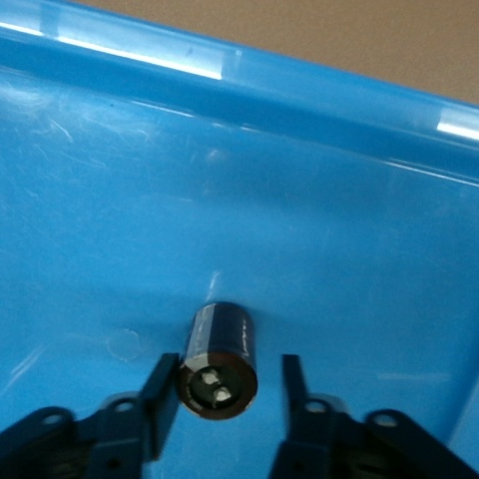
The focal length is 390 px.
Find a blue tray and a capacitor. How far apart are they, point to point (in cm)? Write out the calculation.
Blue tray: pixel (330, 90), depth: about 13.0 cm
Capacitor: pixel (219, 359), depth: about 13.7 cm
Gap in the image plane: about 10.1 cm
Depth gap = 13.7 - 13.0 = 0.7 cm
Straight-line distance = sqrt(gap in the image plane^2 + depth gap^2) = sqrt(10.1^2 + 0.7^2) = 10.1 cm
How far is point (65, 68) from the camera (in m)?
0.137
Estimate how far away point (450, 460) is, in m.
0.092
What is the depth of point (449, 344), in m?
0.185
